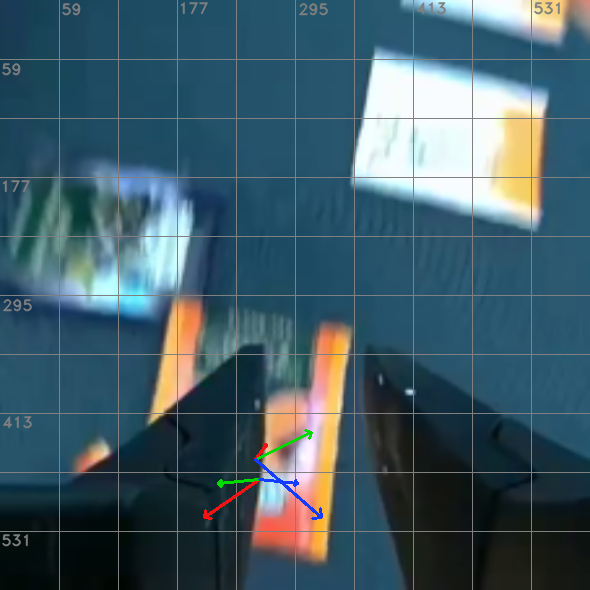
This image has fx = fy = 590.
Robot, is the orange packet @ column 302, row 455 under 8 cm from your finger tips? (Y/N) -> N
